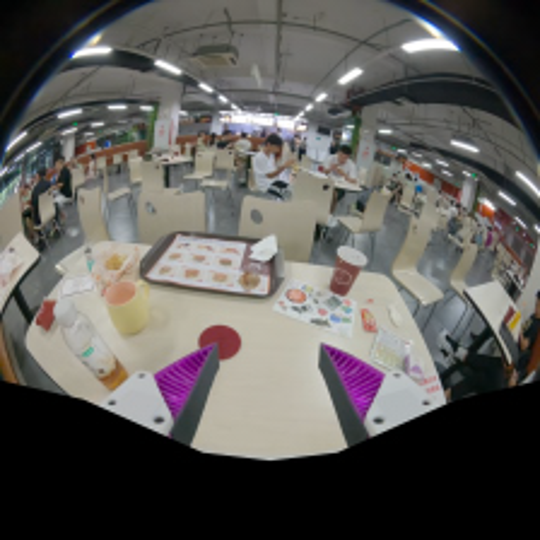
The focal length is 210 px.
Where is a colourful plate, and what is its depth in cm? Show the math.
Pixel: (314, 307)
Edge pixels: (279, 293), (352, 319)
Size in the image = √((352 - 279)² + (319 - 293)²) = 77 px
Physical size ≈ 21.0 cm
Depth = focal length × physical size / size in the image = 210 × 21.0 / 77 = 57.3 cm
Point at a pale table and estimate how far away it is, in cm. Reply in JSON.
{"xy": [271, 357], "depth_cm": 40.2}
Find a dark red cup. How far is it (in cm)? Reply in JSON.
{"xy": [348, 268], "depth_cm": 53.9}
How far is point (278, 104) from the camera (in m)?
5.984
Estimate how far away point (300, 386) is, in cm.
35.3
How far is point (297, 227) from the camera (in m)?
0.943
